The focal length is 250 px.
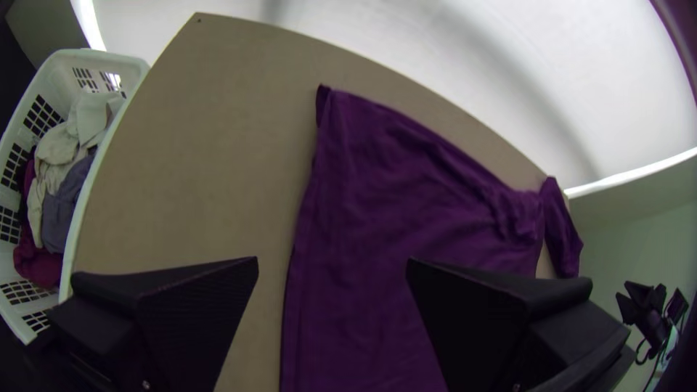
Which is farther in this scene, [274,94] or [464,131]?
[464,131]

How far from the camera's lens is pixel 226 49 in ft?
1.043

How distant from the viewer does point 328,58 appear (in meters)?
0.371

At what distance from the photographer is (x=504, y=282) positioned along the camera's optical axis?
0.055 m

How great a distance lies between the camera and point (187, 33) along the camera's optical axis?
0.302 metres

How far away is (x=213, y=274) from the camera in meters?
0.069

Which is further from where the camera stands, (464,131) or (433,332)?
(464,131)

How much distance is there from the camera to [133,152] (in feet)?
0.819

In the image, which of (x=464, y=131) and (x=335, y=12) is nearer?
(x=335, y=12)

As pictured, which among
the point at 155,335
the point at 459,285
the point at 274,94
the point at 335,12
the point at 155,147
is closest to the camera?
the point at 155,335

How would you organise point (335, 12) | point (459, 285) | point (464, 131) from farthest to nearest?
point (464, 131) > point (335, 12) > point (459, 285)

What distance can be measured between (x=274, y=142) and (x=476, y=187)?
351mm

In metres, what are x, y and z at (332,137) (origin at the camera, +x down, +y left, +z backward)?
(-0.082, -0.002, -0.321)

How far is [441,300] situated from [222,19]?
49.0 cm

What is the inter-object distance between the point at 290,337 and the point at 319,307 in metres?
0.053

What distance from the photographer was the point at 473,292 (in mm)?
61

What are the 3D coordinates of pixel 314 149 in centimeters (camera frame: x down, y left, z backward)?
(-6.9, 2.2, -32.9)

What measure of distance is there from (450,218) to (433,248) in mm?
60

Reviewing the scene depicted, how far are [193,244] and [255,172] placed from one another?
11.6cm

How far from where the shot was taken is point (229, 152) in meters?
0.292

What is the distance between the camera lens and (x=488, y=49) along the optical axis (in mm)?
361

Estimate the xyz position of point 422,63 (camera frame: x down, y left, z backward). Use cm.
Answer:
(-29.8, -19.9, -46.1)

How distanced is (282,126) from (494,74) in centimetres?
47.6
